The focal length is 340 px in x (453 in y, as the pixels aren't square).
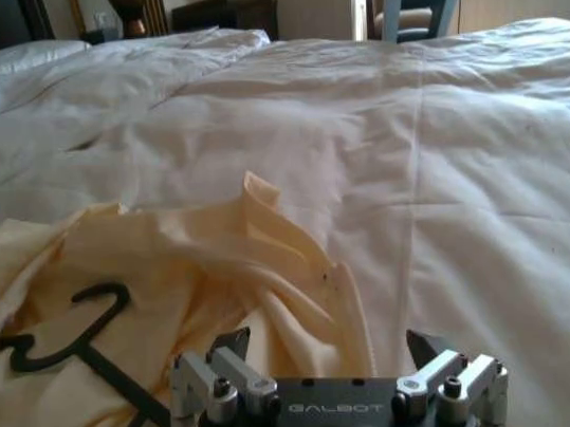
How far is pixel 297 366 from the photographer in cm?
22.1

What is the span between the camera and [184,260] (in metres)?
0.329

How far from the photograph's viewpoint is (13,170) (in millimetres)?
586

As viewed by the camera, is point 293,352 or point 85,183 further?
point 85,183

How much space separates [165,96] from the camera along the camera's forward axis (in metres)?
0.875

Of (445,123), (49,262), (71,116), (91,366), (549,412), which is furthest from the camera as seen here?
(71,116)

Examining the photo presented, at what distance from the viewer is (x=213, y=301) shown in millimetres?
301

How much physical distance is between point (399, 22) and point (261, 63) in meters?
0.779

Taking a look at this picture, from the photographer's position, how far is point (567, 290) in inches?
9.36

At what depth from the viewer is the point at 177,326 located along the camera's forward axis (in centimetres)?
28.8

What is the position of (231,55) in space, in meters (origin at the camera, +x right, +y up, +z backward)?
(-0.170, 0.379, -1.123)

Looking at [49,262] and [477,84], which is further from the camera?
[477,84]

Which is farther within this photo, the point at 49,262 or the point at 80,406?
the point at 49,262

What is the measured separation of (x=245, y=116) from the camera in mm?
657

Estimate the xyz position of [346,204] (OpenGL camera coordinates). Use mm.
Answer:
(69, 7, -381)

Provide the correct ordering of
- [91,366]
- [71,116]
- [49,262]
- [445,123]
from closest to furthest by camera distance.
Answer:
[91,366] → [49,262] → [445,123] → [71,116]

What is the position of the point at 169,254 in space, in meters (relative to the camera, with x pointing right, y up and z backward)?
(-0.110, -0.030, -0.335)

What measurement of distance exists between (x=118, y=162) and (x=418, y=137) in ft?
1.487

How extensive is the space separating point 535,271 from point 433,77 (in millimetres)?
524

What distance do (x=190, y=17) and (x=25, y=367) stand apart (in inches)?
97.89

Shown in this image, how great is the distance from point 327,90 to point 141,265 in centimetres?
53.1

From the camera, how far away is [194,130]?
0.638 metres

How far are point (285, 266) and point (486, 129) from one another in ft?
1.122
